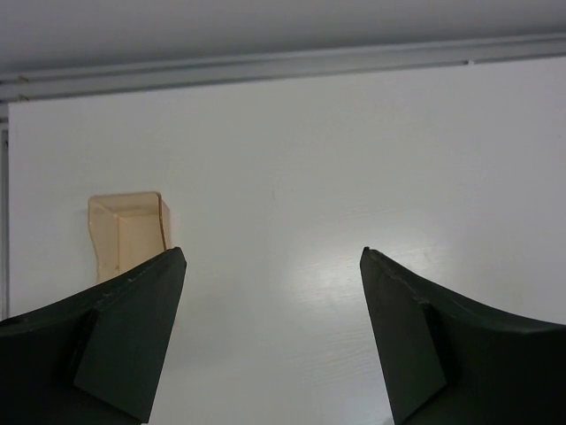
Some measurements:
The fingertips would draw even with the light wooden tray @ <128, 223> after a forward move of 7.6in.
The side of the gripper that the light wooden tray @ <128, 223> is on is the left.
